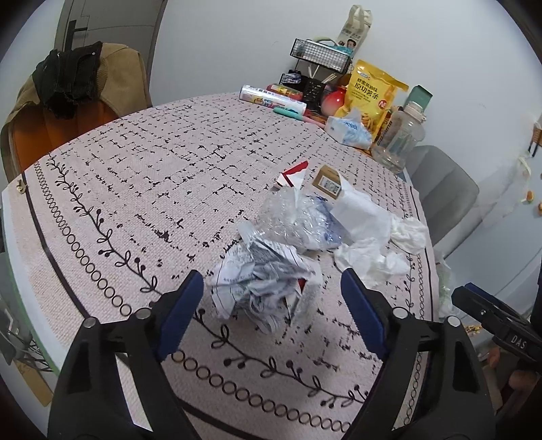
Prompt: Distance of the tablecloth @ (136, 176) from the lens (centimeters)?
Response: 22.0 cm

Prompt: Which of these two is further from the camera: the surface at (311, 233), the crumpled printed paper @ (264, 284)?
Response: the surface at (311, 233)

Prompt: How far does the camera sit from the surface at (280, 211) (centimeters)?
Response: 19.1 cm

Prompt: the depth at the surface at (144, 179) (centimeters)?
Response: 22.1 cm

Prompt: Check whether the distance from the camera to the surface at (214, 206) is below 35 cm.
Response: yep

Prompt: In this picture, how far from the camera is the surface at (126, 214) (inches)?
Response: 7.1 in

